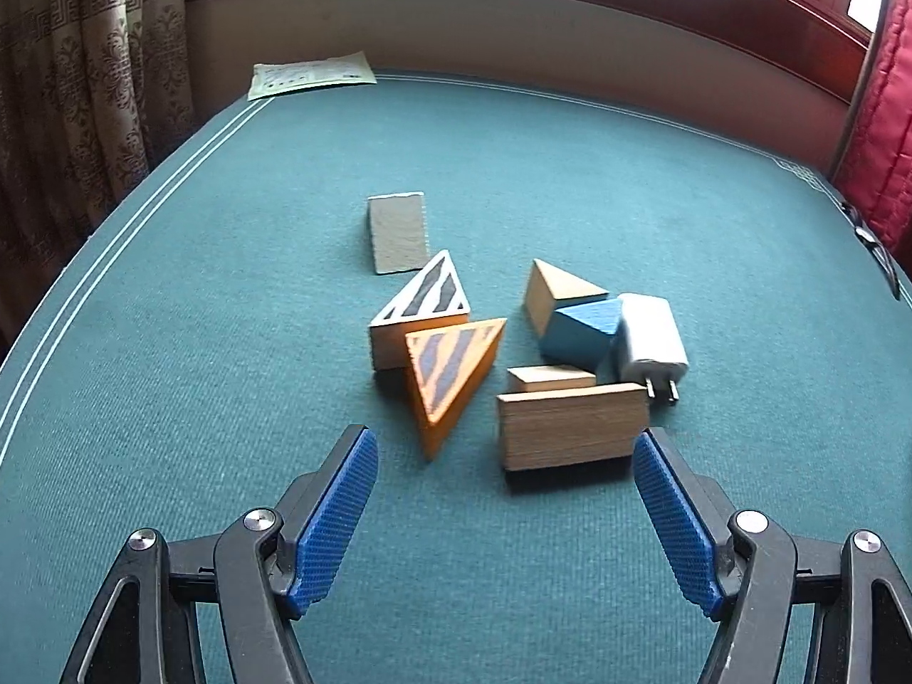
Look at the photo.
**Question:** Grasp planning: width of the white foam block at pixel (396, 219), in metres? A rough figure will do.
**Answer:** 0.03 meters

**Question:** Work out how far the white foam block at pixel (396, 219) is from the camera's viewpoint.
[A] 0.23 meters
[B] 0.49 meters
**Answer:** A

